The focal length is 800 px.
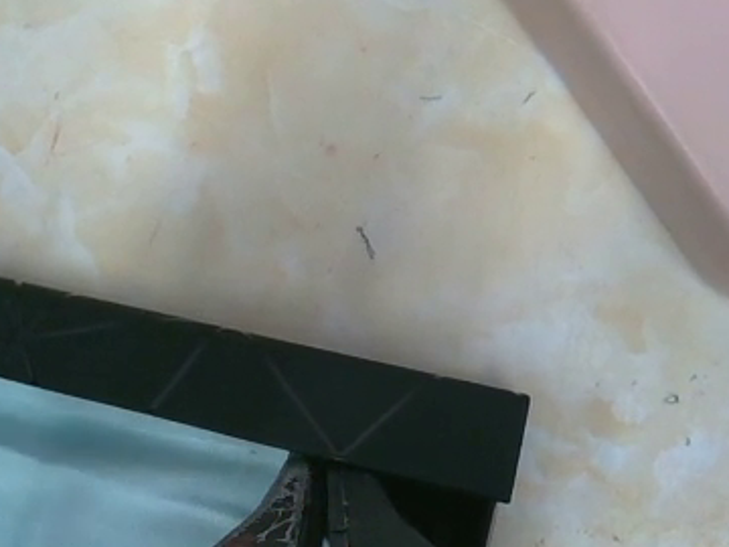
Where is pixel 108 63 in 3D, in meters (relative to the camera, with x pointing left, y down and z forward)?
(0.058, -0.047, 0.182)

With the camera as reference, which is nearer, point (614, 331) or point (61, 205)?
point (614, 331)

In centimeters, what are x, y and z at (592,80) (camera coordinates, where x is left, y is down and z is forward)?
(-4.1, -3.4, 14.7)

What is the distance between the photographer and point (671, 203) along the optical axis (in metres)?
0.145

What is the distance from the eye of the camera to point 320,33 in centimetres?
17.5

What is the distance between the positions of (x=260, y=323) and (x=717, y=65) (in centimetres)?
9.6

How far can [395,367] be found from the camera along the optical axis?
0.449ft

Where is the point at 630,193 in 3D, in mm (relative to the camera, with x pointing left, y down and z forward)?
(-52, -15, 157)

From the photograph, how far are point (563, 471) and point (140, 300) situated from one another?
94mm

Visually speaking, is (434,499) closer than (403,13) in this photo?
Yes

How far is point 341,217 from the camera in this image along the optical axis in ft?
0.545

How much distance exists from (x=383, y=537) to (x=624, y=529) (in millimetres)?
70

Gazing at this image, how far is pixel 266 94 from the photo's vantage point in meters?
0.174

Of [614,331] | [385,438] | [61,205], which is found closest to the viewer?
[385,438]

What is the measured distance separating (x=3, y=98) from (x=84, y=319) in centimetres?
7.1

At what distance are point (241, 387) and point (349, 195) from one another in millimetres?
51

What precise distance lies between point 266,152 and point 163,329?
0.049 m

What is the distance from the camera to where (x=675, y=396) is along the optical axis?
0.488 ft

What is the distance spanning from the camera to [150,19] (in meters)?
0.182

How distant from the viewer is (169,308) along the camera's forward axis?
169 mm

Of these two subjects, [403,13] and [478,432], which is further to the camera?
[403,13]

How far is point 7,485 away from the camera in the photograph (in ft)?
0.521

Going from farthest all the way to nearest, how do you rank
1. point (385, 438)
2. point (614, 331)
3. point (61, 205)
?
point (61, 205)
point (614, 331)
point (385, 438)
